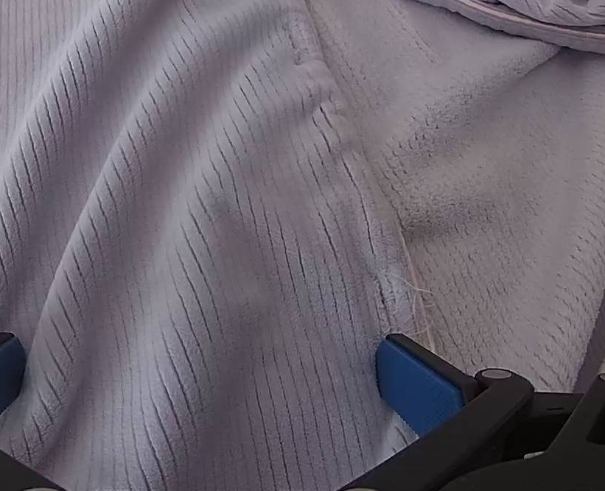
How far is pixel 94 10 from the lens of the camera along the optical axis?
169 mm

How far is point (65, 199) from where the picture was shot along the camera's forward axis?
0.483 feet

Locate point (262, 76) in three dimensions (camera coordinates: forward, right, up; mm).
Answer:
(175, -12, 56)

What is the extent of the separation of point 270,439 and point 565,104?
175 millimetres

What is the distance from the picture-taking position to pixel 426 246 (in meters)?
0.165

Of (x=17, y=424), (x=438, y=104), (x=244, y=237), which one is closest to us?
(x=17, y=424)

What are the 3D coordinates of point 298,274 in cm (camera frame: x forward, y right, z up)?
(14.8, -0.1, -0.8)

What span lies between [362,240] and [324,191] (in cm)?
1.8

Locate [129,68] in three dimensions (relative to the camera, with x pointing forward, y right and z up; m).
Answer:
(0.168, -0.056, 0.059)

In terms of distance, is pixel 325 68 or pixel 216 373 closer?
pixel 216 373

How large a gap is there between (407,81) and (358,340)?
101 mm

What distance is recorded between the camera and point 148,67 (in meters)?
0.171

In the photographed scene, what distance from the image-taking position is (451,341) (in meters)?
0.154

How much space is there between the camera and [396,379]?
129 millimetres

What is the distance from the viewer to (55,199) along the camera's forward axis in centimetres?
14.6

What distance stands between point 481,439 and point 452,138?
12.7 centimetres

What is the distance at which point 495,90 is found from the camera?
19.9cm

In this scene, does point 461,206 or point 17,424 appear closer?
point 17,424

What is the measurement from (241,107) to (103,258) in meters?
0.065

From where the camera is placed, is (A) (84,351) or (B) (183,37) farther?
(B) (183,37)

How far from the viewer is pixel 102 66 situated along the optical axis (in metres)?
0.164

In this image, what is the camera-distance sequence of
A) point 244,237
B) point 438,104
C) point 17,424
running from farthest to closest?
point 438,104, point 244,237, point 17,424

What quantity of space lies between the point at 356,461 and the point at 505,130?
0.129 m
